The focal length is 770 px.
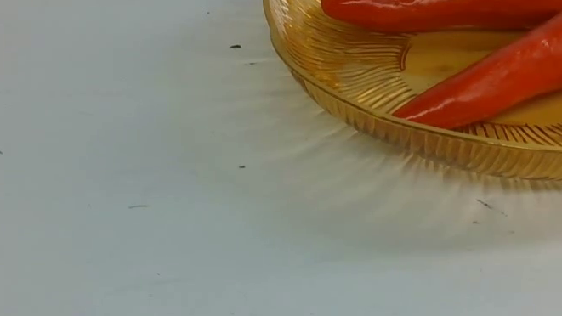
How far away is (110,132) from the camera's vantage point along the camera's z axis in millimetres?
384

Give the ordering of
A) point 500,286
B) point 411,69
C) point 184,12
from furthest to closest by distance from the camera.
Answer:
point 184,12, point 411,69, point 500,286

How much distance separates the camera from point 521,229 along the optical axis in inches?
13.26

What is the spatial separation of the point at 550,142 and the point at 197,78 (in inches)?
7.21

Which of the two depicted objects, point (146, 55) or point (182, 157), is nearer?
point (182, 157)

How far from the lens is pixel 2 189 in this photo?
1.140ft

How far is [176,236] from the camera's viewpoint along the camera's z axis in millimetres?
326

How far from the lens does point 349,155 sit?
1.230 ft

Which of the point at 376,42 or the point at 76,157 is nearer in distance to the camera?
the point at 76,157

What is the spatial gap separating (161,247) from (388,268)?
94mm

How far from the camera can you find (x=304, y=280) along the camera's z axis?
0.31 metres

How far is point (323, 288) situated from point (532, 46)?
0.16 meters

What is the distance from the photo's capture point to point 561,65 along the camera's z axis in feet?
1.25

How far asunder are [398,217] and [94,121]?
0.16m

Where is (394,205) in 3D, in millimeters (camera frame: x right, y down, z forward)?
(51, 22, 346)

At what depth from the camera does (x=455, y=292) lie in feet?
1.01

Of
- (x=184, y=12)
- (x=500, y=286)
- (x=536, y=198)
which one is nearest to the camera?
(x=500, y=286)

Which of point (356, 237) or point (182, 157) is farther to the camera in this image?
point (182, 157)

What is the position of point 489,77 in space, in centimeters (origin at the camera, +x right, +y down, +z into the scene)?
(9.7, -3.7, 37.3)

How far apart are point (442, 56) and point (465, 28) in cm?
3.0

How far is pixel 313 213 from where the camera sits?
34.0 centimetres

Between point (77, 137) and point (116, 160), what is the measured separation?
0.03 m

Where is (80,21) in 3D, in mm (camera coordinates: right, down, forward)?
(-124, -84, 473)
